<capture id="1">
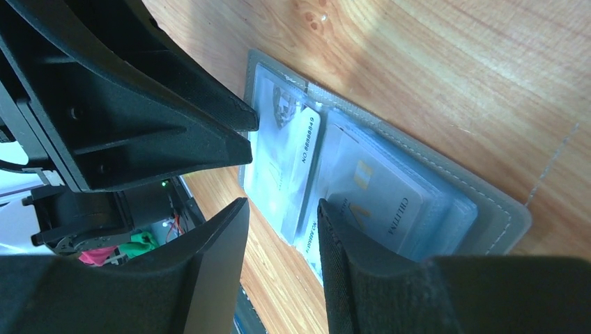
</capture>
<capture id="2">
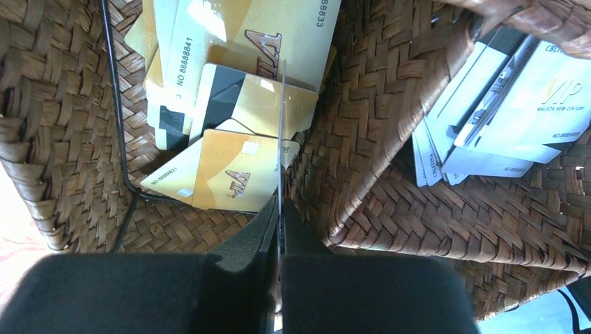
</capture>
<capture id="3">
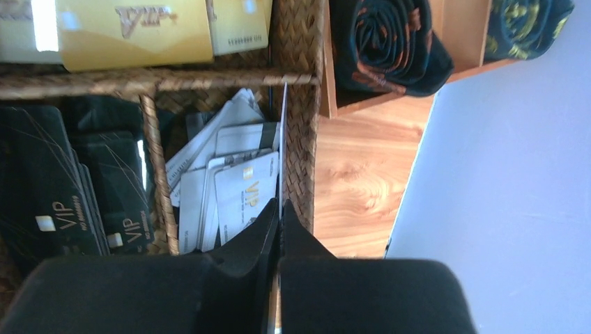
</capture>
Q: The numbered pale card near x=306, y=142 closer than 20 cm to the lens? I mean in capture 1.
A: yes
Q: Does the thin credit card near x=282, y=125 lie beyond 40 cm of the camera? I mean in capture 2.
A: no
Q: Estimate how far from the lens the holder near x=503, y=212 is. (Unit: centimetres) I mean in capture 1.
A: approximately 9.0 cm
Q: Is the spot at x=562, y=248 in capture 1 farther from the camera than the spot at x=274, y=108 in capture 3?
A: no
